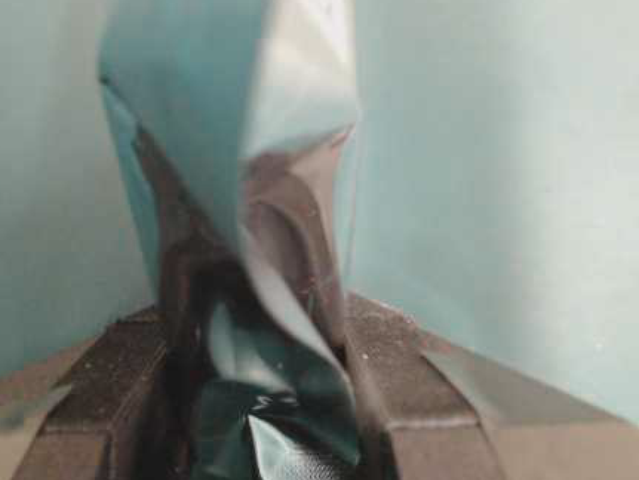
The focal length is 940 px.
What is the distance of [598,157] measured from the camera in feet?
0.476

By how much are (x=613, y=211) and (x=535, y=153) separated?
0.047 feet

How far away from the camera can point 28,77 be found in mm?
144

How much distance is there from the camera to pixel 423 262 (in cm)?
14.2

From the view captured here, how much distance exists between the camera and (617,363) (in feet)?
0.457

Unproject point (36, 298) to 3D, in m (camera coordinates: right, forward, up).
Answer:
(-0.042, 0.138, -0.009)

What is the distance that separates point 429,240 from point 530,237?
0.049ft

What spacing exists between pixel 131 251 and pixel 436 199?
46 millimetres

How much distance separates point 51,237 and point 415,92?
0.059m

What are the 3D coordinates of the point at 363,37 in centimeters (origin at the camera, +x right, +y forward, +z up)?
(0.7, 14.7, 3.1)

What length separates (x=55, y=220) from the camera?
5.51 inches

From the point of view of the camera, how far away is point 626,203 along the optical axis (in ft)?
0.472

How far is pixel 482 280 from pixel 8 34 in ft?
0.268

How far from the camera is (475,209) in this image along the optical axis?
0.143 meters

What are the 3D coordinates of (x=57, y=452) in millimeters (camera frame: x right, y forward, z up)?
(-23, 83, -19)

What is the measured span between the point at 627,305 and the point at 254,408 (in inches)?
2.31

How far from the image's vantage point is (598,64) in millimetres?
148

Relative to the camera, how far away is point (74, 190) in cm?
14.1
